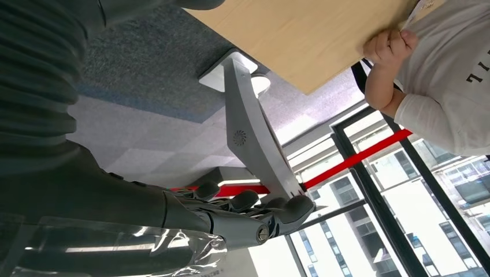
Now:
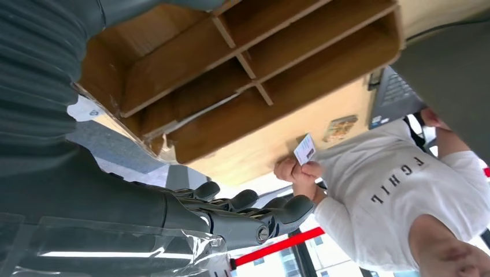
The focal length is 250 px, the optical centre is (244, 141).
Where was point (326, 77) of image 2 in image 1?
out of view
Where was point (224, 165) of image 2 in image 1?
[301, 64]
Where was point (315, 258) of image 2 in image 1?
[376, 180]
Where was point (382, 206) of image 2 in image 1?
[481, 84]
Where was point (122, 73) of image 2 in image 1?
out of view
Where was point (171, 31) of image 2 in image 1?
out of view
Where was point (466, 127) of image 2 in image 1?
out of view
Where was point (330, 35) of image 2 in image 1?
out of view
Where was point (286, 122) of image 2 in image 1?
out of view
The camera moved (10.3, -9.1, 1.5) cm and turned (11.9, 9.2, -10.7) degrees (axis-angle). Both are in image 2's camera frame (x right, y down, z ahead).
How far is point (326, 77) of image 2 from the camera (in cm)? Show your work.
In image 1: out of view, so can't triangulate
Estimated depth ≈ 18.4 cm
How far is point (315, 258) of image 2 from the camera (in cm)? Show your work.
In image 1: (376, 180)
Lens distortion: small
With the camera's turn undone = (376, 180) rotated by (-11.9, -9.2, 10.7) degrees = (321, 252)
Shift in x = 321 - 315 = 6 px, too small to triangulate
Estimated depth ≈ 337.8 cm
